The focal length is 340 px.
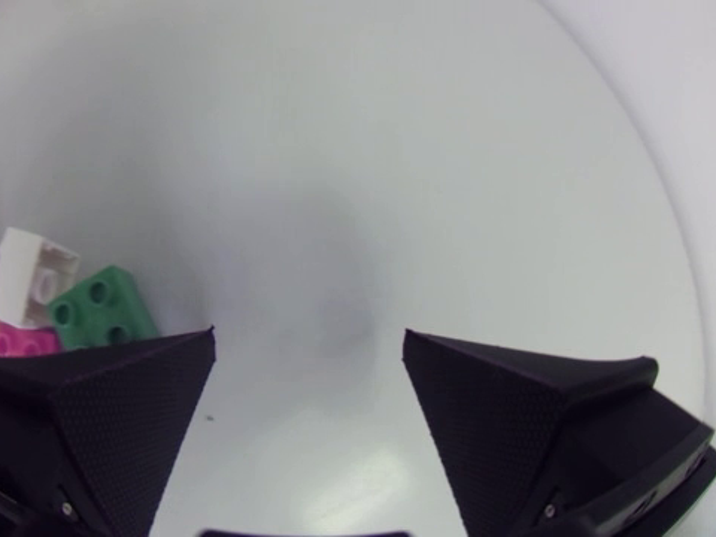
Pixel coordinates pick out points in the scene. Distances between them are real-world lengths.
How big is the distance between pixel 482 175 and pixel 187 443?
183 millimetres

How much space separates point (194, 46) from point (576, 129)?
0.886 ft

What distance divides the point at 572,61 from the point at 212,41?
327mm

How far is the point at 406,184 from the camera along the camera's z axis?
150 mm

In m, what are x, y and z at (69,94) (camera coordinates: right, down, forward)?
(-0.140, -0.086, 0.105)

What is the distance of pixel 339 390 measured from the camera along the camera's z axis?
125mm

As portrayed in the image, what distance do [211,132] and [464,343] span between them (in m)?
0.126

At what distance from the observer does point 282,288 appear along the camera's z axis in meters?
0.125

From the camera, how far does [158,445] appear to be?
0.229ft

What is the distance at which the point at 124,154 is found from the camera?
112 mm

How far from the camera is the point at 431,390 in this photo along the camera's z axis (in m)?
0.097

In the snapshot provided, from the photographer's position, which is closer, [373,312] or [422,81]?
[373,312]

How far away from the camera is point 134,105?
0.116m

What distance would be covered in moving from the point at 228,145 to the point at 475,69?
0.536 ft

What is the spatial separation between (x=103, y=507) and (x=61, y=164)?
13.8cm

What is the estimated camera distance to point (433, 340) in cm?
9.6

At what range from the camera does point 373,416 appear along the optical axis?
5.01 inches

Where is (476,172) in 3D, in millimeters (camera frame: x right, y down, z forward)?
(63, -49, 165)

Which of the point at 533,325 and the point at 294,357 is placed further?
the point at 533,325

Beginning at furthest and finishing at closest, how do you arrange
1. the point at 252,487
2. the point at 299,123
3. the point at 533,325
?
1. the point at 533,325
2. the point at 299,123
3. the point at 252,487

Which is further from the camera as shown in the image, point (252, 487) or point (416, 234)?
point (416, 234)

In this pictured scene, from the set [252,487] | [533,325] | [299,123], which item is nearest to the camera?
[252,487]

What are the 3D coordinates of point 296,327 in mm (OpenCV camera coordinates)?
(-23, 22, 124)
